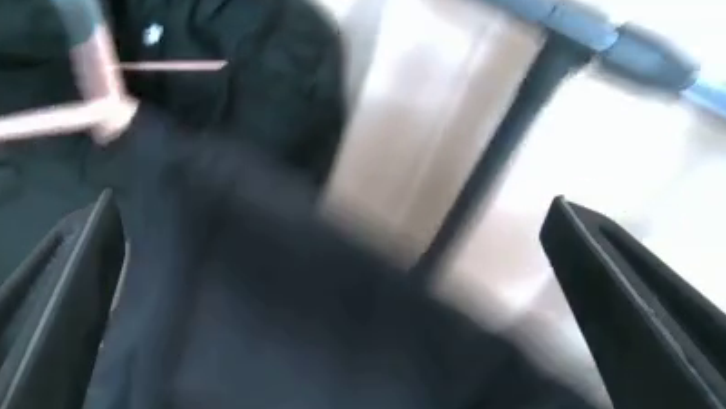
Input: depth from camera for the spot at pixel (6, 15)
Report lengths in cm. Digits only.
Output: 50.6
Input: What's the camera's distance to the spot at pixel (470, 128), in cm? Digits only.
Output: 66.4
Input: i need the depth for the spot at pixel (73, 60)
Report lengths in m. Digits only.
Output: 0.540
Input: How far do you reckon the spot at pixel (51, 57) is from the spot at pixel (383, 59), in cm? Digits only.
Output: 34.1
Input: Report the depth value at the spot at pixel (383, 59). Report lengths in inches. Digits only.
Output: 26.1
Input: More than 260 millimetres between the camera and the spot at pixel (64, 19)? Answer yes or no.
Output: Yes.
